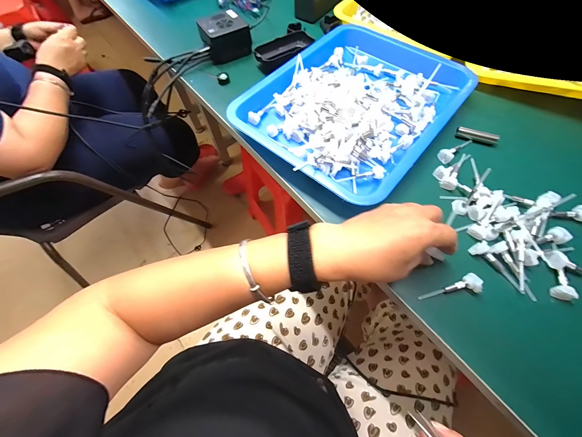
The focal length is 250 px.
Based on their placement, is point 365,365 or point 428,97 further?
point 365,365

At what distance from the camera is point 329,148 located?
336 mm

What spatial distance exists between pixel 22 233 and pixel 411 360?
3.257 ft

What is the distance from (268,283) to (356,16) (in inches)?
22.34

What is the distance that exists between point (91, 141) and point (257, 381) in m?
0.680

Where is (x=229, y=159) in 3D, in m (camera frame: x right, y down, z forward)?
(-0.314, -0.302, 1.268)

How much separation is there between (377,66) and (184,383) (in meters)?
0.597

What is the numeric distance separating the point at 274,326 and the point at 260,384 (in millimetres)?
100

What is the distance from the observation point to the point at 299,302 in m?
0.482

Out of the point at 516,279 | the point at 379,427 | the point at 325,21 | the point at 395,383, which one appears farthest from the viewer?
the point at 325,21

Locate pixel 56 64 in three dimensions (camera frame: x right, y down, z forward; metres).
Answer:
(-0.539, -0.354, 0.575)

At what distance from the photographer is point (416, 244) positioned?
21.2 centimetres

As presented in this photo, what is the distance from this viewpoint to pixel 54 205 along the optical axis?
719 mm

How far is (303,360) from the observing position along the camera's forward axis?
44.6 cm

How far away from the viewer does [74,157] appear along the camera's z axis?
0.616m

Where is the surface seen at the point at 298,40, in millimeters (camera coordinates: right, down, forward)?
(15, -339, 475)

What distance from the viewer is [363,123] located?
1.128 feet

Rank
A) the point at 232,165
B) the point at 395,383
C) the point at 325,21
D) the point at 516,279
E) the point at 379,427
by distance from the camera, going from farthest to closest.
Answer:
the point at 232,165
the point at 325,21
the point at 395,383
the point at 379,427
the point at 516,279

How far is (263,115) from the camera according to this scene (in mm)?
397

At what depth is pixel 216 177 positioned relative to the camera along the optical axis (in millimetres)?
1289

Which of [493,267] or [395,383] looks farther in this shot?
[395,383]

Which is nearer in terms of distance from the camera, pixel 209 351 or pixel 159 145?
pixel 209 351

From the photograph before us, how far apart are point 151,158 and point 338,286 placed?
653 mm
